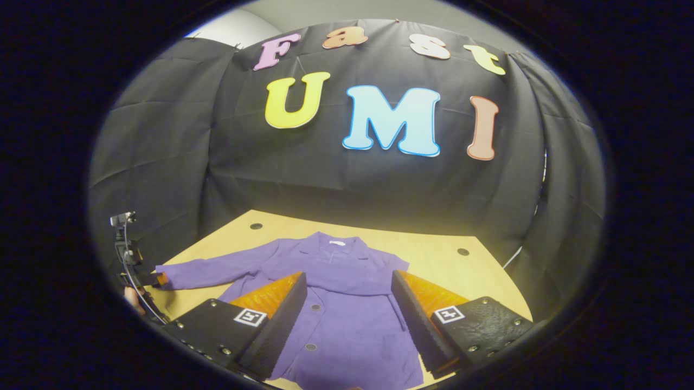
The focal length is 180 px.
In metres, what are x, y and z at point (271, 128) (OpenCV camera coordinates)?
(-0.327, -0.345, 0.637)

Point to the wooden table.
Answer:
[488, 281]

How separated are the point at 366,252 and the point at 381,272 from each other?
0.365 ft

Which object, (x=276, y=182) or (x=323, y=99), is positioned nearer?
(x=323, y=99)

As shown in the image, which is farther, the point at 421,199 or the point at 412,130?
the point at 421,199

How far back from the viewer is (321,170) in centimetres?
65.4

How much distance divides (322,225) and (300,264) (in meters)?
0.30

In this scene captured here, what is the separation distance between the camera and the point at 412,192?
61.2cm

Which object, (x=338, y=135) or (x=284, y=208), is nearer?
(x=338, y=135)

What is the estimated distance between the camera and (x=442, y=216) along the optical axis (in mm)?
631

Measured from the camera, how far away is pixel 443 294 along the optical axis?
0.294ft

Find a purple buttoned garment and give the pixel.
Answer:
[347, 331]

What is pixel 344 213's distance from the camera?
70.2cm

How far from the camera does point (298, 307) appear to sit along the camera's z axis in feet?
0.35

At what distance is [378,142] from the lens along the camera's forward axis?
574 millimetres

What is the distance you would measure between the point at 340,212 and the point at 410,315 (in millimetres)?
623

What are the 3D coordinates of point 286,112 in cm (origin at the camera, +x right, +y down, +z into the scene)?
(-25.3, -40.3, 59.9)

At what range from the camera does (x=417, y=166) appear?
0.57 metres

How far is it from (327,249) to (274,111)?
65.5 cm
